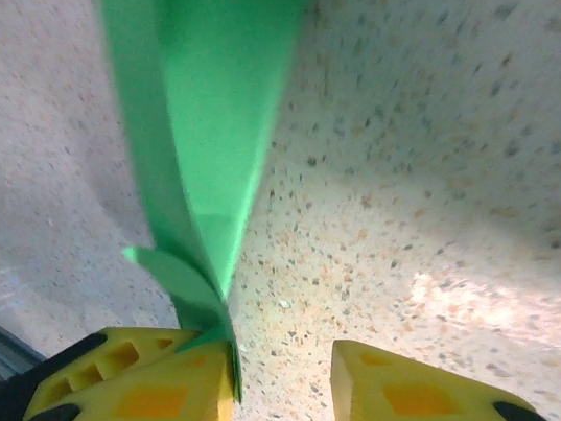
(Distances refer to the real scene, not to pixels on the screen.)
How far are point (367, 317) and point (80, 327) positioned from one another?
0.248m

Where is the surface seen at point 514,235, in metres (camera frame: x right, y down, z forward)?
(0.065, 0.007, 0.113)

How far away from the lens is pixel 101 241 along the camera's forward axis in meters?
0.253

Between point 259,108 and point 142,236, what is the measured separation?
0.370ft

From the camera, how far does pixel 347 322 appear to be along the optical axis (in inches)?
6.11

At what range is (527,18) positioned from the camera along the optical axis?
0.098 m

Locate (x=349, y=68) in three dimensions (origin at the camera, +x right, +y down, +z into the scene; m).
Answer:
(0.022, -0.045, 0.128)

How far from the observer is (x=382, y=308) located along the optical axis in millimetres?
144

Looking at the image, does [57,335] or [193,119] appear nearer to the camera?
[193,119]

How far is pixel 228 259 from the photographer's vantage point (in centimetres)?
18.1

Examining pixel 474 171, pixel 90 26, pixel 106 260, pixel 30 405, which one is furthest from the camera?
pixel 106 260

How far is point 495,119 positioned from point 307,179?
0.064 metres

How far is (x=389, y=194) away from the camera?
132 millimetres

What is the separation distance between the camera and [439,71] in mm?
113

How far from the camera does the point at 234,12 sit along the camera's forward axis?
0.140 m

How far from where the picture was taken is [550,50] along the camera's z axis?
9.7 centimetres

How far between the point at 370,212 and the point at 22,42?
0.243 m

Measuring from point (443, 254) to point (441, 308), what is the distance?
0.019 meters

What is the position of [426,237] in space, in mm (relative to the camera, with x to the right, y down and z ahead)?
(46, 8, 128)

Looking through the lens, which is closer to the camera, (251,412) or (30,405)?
(30,405)

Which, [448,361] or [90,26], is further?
[90,26]

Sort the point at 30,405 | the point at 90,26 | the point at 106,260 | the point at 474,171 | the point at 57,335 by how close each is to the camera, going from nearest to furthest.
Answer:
the point at 474,171 < the point at 30,405 < the point at 90,26 < the point at 106,260 < the point at 57,335

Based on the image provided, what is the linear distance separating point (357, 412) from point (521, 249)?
0.075 meters
